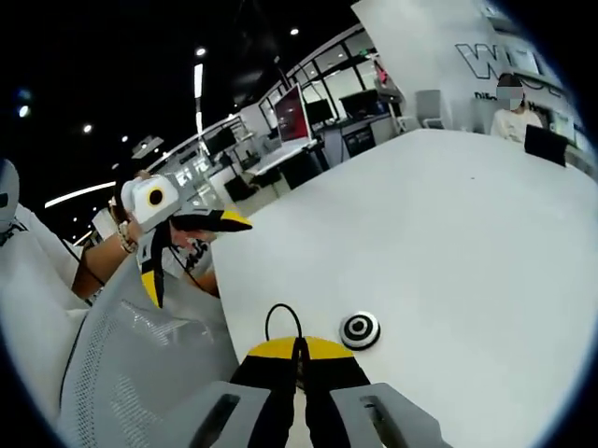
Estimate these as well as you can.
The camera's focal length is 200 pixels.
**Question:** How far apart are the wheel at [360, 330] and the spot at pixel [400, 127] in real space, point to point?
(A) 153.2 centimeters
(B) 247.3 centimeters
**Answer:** (B) 247.3 centimeters

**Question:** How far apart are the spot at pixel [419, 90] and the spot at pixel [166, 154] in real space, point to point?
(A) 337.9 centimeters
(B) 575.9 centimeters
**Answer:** (B) 575.9 centimeters

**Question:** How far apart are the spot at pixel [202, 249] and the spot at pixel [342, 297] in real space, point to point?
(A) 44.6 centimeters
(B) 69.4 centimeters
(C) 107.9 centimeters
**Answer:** (B) 69.4 centimeters

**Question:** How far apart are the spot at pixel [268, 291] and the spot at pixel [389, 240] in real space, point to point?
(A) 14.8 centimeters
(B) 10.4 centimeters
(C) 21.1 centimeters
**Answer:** (C) 21.1 centimeters

